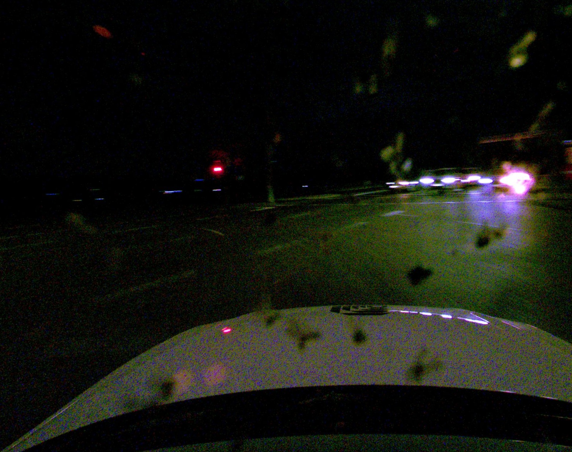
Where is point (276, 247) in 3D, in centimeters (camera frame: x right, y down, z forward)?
(-17, 45, 813)

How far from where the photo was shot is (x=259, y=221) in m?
13.2

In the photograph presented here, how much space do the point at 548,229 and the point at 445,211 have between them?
4896mm

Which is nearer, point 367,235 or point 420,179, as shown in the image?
point 367,235

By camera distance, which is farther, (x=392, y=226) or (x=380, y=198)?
(x=380, y=198)

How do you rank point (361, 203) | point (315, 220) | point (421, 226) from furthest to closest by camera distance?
point (361, 203) > point (315, 220) > point (421, 226)

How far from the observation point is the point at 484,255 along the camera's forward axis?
5671 mm

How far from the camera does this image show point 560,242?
6.03 metres

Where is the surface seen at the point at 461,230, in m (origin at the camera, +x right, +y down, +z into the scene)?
(4.36, 0.16, 8.23)

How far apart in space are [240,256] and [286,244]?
4.41 feet

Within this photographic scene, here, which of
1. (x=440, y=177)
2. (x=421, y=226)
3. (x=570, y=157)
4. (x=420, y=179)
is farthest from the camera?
(x=570, y=157)

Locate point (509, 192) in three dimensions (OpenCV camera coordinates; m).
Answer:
(12.56, -1.71, 17.89)

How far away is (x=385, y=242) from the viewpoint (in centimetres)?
754

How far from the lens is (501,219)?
30.2 feet

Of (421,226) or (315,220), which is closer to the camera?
(421,226)

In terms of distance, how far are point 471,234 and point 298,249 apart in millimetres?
3996

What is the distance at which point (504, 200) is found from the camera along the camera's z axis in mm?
14233

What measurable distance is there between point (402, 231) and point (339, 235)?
5.33ft

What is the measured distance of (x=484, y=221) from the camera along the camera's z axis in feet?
30.1

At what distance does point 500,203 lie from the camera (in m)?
13.1

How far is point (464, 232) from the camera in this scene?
7.90 metres

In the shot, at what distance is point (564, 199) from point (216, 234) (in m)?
13.1

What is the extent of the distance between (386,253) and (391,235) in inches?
76.4
